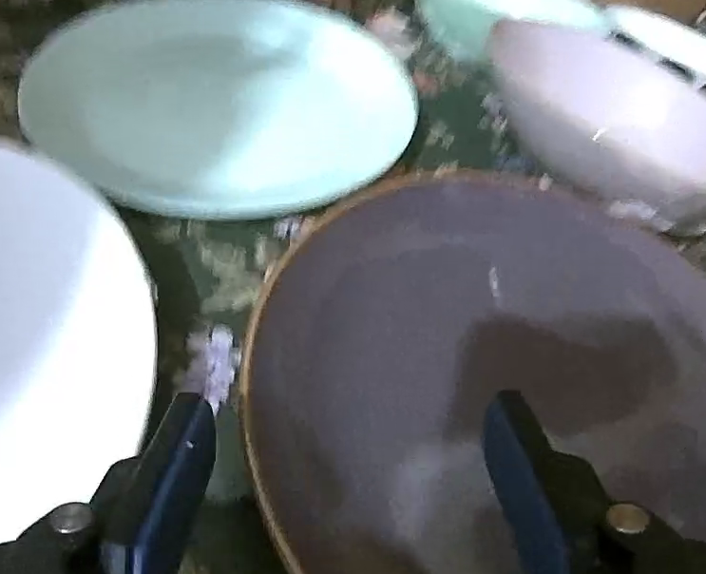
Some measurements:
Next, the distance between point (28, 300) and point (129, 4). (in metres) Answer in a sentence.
Point (28, 300) and point (129, 4) sit about 0.194 m from each other.
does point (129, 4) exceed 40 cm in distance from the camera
No
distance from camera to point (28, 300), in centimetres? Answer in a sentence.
Looking through the camera, point (28, 300) is about 15.5 cm away.
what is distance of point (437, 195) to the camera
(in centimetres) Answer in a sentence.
Relative to the camera, point (437, 195) sits at a depth of 19.7 cm.
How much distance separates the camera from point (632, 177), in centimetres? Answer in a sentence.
Along the camera's viewing axis, point (632, 177) is 19.5 cm out.
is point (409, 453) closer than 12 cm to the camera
No
